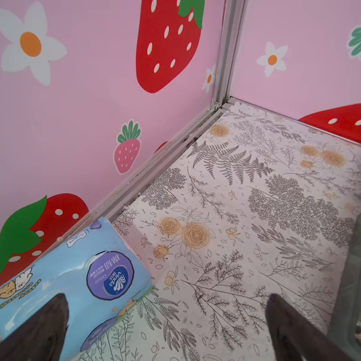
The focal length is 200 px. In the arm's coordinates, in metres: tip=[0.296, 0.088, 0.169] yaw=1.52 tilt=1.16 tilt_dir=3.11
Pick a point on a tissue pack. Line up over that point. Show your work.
Tissue pack: at (75, 281)
Spot straight below the gripper: (173, 343)
Offset right in the image ~ -0.092 m
Offset up in the image ~ 0.042 m
Image right, in the arm's axes = (cos(yaw), sin(yaw)) = (cos(1.52), sin(1.52)) = (0.051, 0.999)
Image up, in the arm's axes = (-sin(yaw), cos(yaw)) = (-0.999, 0.051)
Move = offset right * image right + offset up * image up = -0.092 * (0.051, 0.999) + 0.042 * (-0.999, 0.051) = (-0.047, -0.090) m
Goal = tip + move = (0.296, 0.088) + (-0.047, -0.090) = (0.249, -0.002) m
Length of the move = sqrt((-0.047)**2 + (-0.090)**2) = 0.102 m
Lined up to begin with (within 0.02 m)? 0.102 >= 0.02, so no
